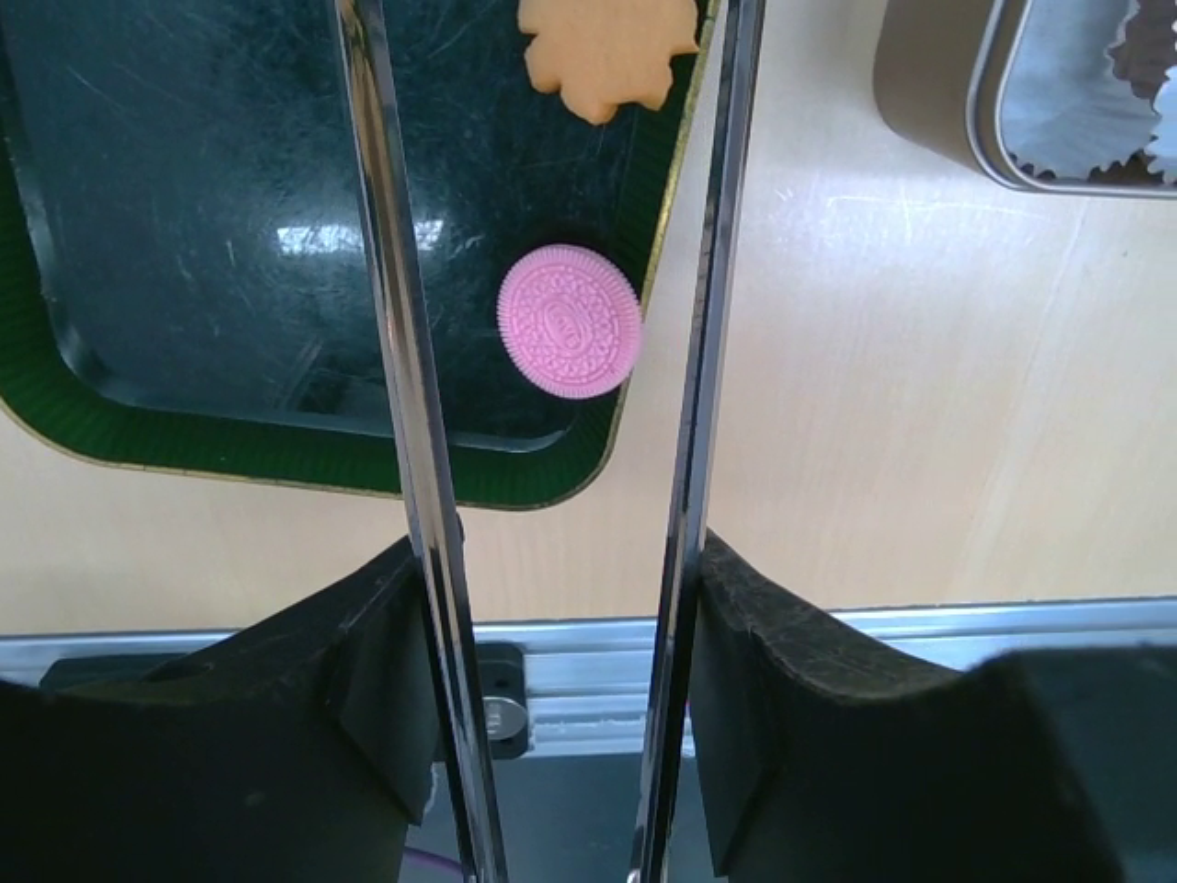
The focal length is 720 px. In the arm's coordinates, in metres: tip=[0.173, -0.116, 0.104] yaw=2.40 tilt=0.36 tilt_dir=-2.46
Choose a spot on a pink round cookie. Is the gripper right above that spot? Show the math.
Pink round cookie: at (572, 324)
Where the gripper would land: (560, 379)
Gap right in the image: about 0.004 m
Gap up in the image: about 0.016 m
Image right, in the arm's axes = (cos(yaw), sin(yaw)) = (cos(2.40), sin(2.40)) = (-0.737, 0.675)
Image up, in the arm's axes = (-sin(yaw), cos(yaw)) = (-0.675, -0.737)
Move = gap right * image right + gap up * image up = 0.004 * (-0.737, 0.675) + 0.016 * (-0.675, -0.737) = (-0.014, -0.009) m
Goal = tip + move = (0.173, -0.116) + (-0.014, -0.009) = (0.159, -0.125) m
Distance to move = sqrt((-0.014)^2 + (-0.009)^2) = 0.017 m
Lined up (within 0.02 m)? 0.017 < 0.02, so yes
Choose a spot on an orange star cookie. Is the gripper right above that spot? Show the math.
Orange star cookie: at (607, 45)
Where the gripper would land: (560, 379)
Gap right in the image: about 0.014 m
Gap up in the image: about 0.086 m
Image right, in the arm's axes = (cos(yaw), sin(yaw)) = (cos(2.40), sin(2.40)) = (-0.737, 0.675)
Image up, in the arm's axes = (-sin(yaw), cos(yaw)) = (-0.675, -0.737)
Move = gap right * image right + gap up * image up = 0.014 * (-0.737, 0.675) + 0.086 * (-0.675, -0.737) = (-0.068, -0.054) m
Goal = tip + move = (0.173, -0.116) + (-0.068, -0.054) = (0.105, -0.170) m
Distance to move = sqrt((-0.068)^2 + (-0.054)^2) = 0.087 m
Lined up (within 0.02 m)? 0.087 >= 0.02, so no
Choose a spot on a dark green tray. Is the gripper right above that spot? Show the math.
Dark green tray: at (164, 221)
Where the gripper would land: (560, 379)
Gap right in the image: about -0.110 m
Gap up in the image: about 0.044 m
Image right, in the arm's axes = (cos(yaw), sin(yaw)) = (cos(2.40), sin(2.40)) = (-0.737, 0.675)
Image up, in the arm's axes = (-sin(yaw), cos(yaw)) = (-0.675, -0.737)
Move = gap right * image right + gap up * image up = -0.110 * (-0.737, 0.675) + 0.044 * (-0.675, -0.737) = (0.051, -0.107) m
Goal = tip + move = (0.173, -0.116) + (0.051, -0.107) = (0.224, -0.223) m
Distance to move = sqrt(0.051^2 + (-0.107)^2) = 0.119 m
Lined up (within 0.02 m)? 0.119 >= 0.02, so no
